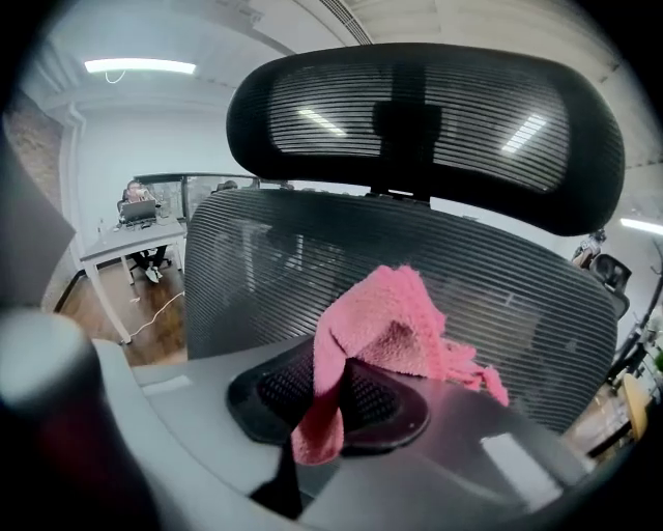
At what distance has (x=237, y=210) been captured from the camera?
6.08 inches

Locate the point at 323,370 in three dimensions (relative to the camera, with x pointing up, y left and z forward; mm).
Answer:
(-69, 5, 86)

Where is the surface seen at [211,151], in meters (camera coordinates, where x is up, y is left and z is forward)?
(2.012, 2.203, 2.106)

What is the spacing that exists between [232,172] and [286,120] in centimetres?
357.3

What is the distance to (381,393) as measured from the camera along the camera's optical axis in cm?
6.1

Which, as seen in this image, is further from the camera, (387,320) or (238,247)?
(238,247)

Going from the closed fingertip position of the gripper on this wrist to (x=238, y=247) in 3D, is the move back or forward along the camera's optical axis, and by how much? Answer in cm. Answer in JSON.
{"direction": "forward", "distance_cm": 4.2}

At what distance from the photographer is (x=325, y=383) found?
0.087 metres

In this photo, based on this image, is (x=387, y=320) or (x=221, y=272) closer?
(x=387, y=320)

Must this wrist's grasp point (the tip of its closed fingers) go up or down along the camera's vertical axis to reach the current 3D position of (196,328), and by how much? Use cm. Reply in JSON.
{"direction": "down", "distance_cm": 4.0}

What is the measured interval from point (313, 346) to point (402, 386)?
56mm

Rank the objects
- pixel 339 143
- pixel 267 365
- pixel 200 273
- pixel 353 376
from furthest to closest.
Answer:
pixel 200 273, pixel 339 143, pixel 353 376, pixel 267 365

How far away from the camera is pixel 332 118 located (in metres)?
0.114

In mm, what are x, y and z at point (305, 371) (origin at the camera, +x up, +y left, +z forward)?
(-66, 16, 81)

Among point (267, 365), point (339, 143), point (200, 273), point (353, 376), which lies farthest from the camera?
point (200, 273)

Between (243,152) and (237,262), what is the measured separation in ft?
0.402

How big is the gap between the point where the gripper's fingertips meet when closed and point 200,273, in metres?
0.177

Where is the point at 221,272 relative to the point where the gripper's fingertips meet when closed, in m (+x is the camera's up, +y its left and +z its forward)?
(0.040, 0.117, 0.048)

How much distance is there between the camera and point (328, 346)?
3.47 inches

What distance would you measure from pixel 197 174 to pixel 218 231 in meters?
3.401

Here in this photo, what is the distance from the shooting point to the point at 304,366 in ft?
0.263

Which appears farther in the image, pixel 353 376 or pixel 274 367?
pixel 353 376

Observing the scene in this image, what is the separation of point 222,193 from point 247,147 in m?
0.067

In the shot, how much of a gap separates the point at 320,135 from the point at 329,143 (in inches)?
0.49

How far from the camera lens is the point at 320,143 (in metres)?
0.136

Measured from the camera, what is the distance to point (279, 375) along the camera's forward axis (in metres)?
0.062

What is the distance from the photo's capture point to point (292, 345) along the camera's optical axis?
0.082m
